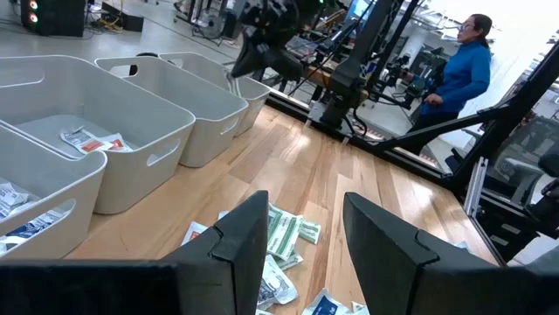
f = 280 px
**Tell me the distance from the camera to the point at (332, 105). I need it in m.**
about 0.727 metres

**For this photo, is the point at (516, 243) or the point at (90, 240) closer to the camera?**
the point at (90, 240)

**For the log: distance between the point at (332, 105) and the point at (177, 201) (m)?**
about 0.509 metres

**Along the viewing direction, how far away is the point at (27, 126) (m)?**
about 0.329 metres

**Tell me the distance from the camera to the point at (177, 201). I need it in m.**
about 0.326 metres

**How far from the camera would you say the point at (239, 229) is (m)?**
about 0.074 metres

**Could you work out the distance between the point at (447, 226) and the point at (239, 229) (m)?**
about 0.590 metres

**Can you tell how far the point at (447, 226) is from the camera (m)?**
about 0.548 metres

